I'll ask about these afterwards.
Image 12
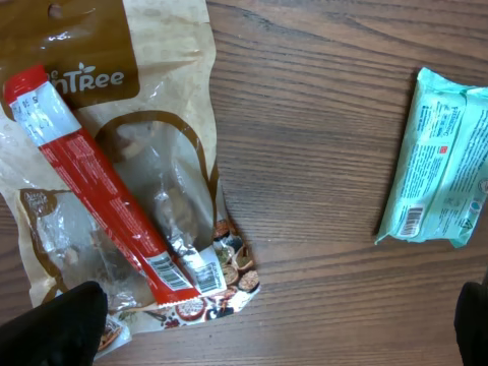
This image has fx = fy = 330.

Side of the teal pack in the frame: right.
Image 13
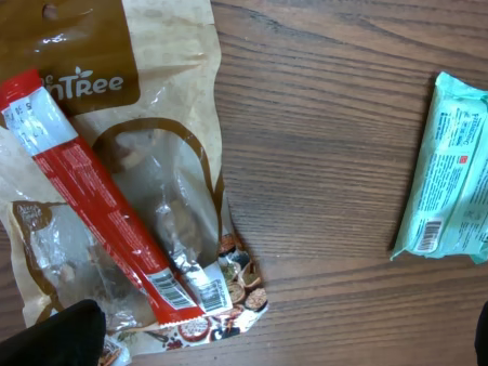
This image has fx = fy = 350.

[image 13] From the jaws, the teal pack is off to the right as seen in the photo.
